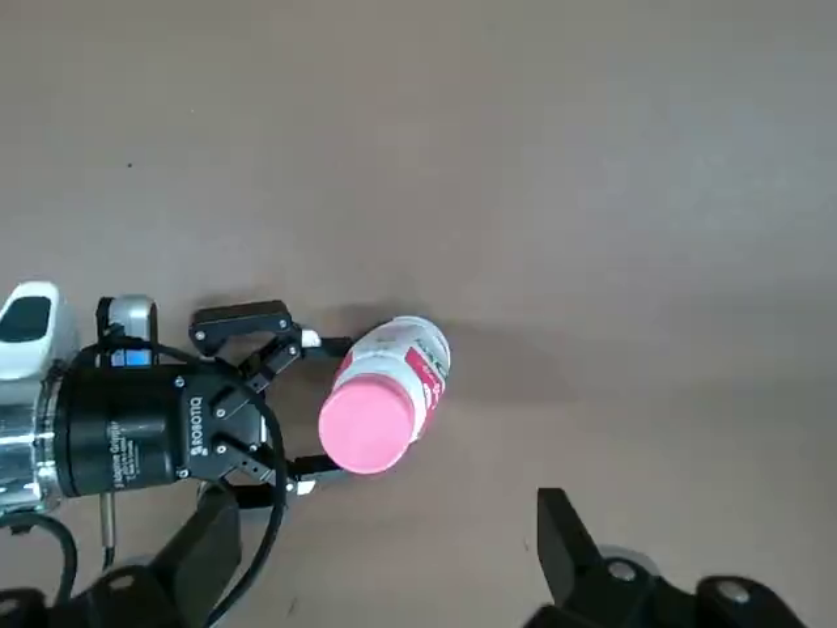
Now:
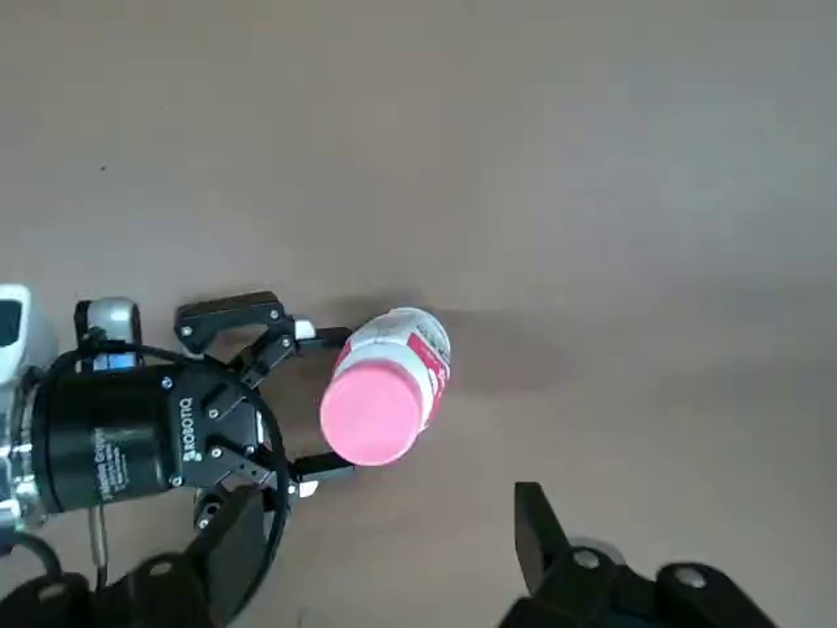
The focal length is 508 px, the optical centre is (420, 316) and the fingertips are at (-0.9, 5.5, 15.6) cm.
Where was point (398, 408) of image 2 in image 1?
[391, 420]
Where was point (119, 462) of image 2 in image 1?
[132, 454]
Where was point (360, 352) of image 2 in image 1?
[359, 365]
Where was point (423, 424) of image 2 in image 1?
[414, 436]
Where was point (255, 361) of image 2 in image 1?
[262, 366]
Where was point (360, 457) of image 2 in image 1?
[353, 464]
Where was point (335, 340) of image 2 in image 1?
[338, 350]
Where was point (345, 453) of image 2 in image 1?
[340, 460]
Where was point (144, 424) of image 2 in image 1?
[157, 420]
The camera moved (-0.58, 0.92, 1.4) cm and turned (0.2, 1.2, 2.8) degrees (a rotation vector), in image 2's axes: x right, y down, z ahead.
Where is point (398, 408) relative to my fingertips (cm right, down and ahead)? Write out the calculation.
In image 1: (391, 420)
Lens distortion: small
Corrected for the turn = (391, 420) rotated by (-0.2, -1.2, -2.8) degrees = (385, 424)
Parallax in y = 424 − 408 = 16 px
Pixels from centre = 424 − 316 = 108 px
Depth = (focal length × move down − pixels from centre × move ahead) / parallax = (508 × 0.92 − 108 × 1.4) / 16 = (467.36 − 151.2) / 16 = 316.16 / 16 = 19.8 cm
Right of the camera = (x − centre x) × depth / focal length = (398 − 420) × 19.8 / 508 = -0.9 cm
Down from the camera = (y − centre y) × depth / focal length = (408 − 316) × 19.8 / 508 = 3.6 cm
Offset = (right, down, depth) − fingertips = (-0.9, 3.6, 19.8) − (-0.9, 5.5, 15.6) = (0.0, -1.9, 4.2) cm
Between the fingers? no
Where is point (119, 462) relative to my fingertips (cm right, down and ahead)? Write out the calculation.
In image 1: (132, 454)
Lens distortion: small
Corrected for the turn = (132, 454) rotated by (-0.2, -1.2, -2.8) degrees = (125, 472)
Parallax in y = 472 − 462 = 10 px
Pixels from centre = 472 − 316 = 156 px
Depth = (focal length × move down − pixels from centre × move ahead) / parallax = (508 × 0.92 − 156 × 1.4) / 10 = (467.36 − 218.4) / 10 = 248.96 / 10 = 24.9 cm
Right of the camera ≈ -14.9 cm
Down from the camera ≈ 7.3 cm
Offset = (right, down, depth) − fingertips = (-14.9, 7.3, 24.9) − (-0.9, 5.5, 15.6) = (-14.0, 1.8, 9.3) cm
Between the fingers? no
